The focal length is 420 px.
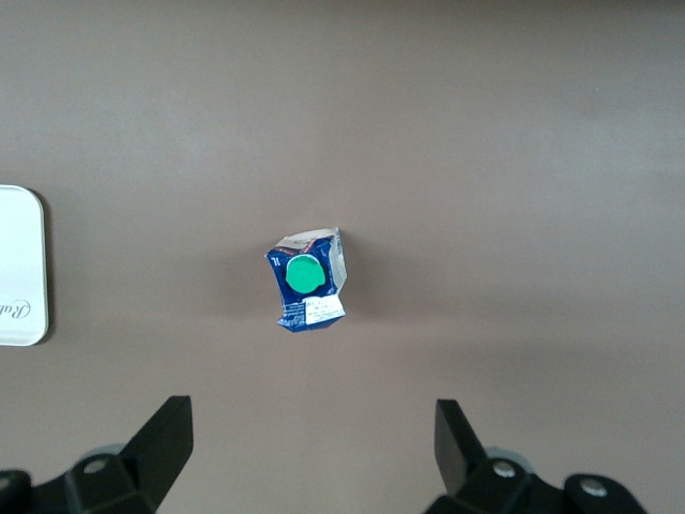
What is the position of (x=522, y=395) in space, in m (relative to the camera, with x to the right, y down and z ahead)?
(0.252, 0.194, 0.583)

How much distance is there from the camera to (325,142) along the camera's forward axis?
53.8 cm

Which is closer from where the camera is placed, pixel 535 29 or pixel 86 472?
pixel 86 472

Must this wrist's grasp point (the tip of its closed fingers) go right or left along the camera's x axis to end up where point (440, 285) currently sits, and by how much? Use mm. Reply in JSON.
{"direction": "right", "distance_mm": 140}

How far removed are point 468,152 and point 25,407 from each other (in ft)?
2.361

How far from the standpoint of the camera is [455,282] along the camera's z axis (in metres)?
0.562

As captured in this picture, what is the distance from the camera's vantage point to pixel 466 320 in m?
0.569

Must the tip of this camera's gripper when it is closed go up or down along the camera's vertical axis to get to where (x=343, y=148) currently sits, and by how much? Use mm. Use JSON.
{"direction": "up", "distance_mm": 203}

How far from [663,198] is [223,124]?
0.586 m

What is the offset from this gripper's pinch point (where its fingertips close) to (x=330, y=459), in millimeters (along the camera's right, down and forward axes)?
(-11, 234, 437)

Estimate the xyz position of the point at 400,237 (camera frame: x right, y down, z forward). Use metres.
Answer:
(0.074, -0.029, 0.554)

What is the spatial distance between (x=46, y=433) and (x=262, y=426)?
1.045 ft

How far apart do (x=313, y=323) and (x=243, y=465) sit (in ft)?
1.182

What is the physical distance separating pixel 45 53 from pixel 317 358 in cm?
53.3

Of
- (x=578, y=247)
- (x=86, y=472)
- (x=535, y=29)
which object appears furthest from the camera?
(x=578, y=247)

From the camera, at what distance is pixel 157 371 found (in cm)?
58.5

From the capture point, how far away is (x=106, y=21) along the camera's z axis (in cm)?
51.9

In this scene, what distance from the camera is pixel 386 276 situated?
562 mm

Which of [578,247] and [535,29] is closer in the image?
[535,29]

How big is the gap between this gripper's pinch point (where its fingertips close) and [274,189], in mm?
421

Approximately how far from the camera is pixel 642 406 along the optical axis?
58.3 cm

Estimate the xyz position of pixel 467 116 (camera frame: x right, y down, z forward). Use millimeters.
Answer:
(157, -183, 531)

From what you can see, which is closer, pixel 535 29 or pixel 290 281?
pixel 290 281

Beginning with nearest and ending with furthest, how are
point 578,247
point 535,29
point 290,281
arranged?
point 290,281, point 535,29, point 578,247

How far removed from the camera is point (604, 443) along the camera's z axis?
0.592 metres

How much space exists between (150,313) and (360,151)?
1.192 feet

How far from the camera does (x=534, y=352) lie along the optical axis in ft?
1.884
